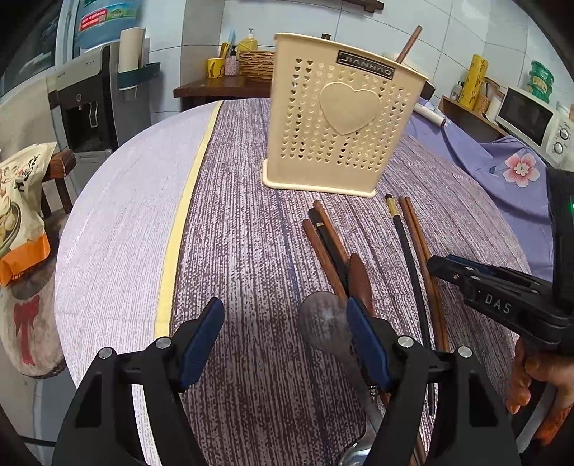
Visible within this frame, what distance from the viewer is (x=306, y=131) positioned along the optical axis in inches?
7.19

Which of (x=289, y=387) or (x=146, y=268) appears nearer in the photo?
(x=289, y=387)

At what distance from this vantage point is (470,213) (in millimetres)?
279

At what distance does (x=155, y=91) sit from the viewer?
0.648 meters

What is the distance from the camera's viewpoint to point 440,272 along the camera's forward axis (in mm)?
160

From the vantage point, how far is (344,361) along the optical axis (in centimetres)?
12.1

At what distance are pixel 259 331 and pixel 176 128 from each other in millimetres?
355

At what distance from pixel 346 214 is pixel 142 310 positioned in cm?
19.8

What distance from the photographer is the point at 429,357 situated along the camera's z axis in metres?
0.059

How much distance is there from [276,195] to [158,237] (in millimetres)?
121

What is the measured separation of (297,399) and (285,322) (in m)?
0.051

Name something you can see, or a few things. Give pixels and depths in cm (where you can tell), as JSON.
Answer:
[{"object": "snack bag", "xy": [21, 200]}, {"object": "metal spoon", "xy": [324, 322], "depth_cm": 13.8}, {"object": "cream perforated utensil holder", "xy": [340, 122], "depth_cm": 17.1}]

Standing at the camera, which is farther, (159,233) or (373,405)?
(159,233)

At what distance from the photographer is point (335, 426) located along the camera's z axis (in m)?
0.091

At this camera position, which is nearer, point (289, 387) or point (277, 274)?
point (289, 387)

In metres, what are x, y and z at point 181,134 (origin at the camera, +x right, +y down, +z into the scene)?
(-0.167, -0.170, 0.292)

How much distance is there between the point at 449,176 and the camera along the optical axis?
35.9 centimetres

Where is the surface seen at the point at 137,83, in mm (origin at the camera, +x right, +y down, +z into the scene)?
(-503, -531, 463)
